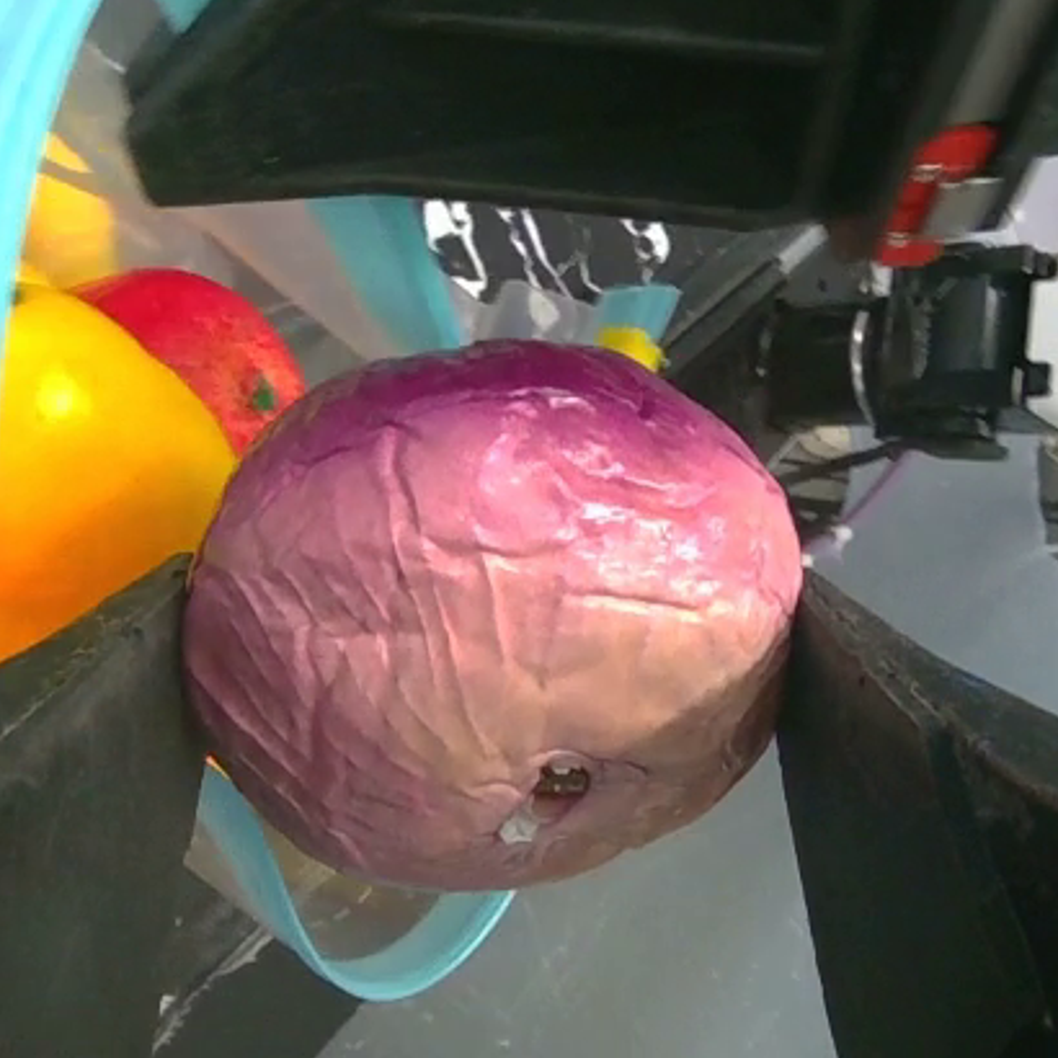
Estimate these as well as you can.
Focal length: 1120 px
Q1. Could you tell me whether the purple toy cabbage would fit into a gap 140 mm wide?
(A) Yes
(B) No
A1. A

